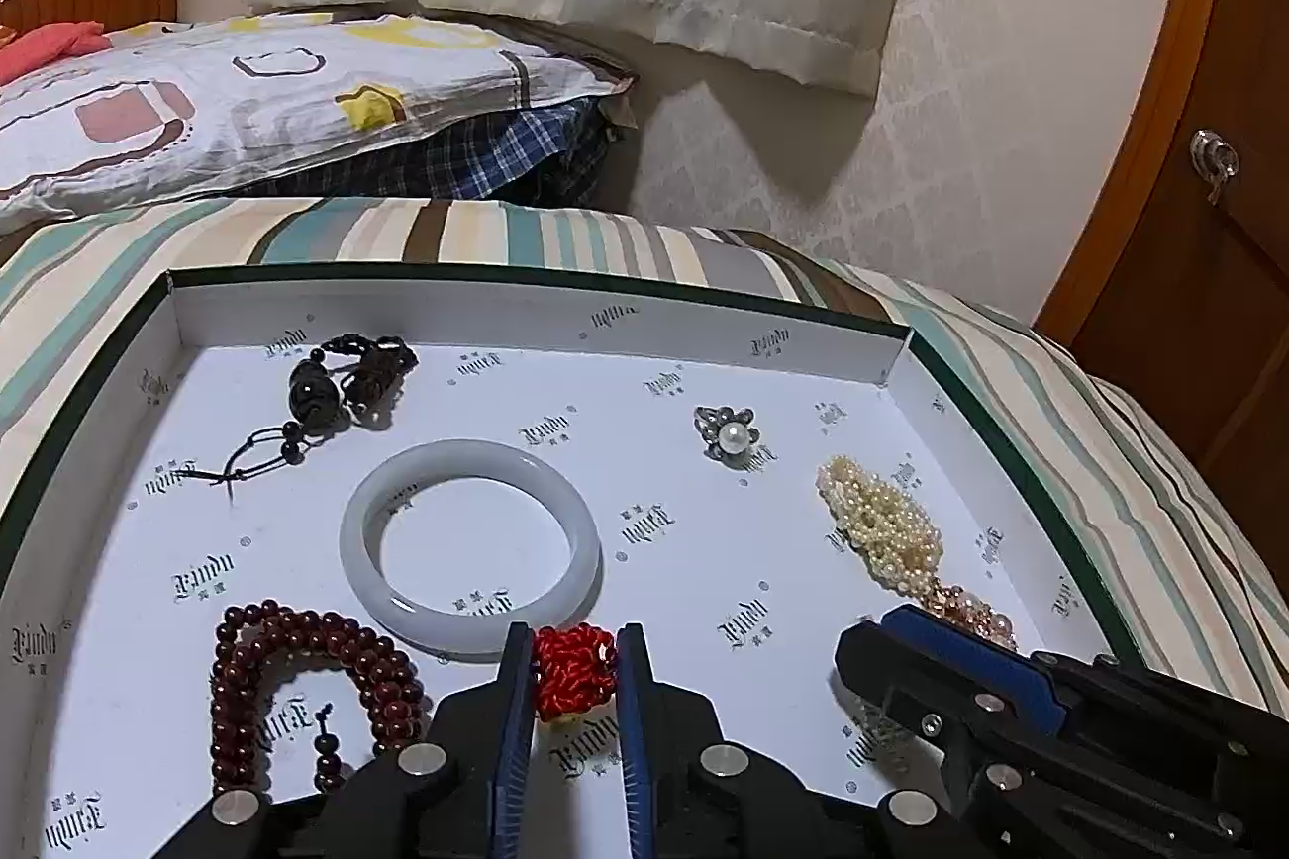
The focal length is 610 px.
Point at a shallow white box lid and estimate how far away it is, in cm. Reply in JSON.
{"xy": [897, 355], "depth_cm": 26.5}
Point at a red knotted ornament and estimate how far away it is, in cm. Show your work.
Location: (575, 687)
Edges: (575, 625), (575, 715)
Size in pixels = 715 − 625 = 90 px
Actual size ≈ 1.8 cm
Distance from the camera = focal length × actual size / size in pixels = 610 × 1.8 / 90 = 12.2 cm
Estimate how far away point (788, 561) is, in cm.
18.4
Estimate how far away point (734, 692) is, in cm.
14.9
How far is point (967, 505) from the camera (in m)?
0.224
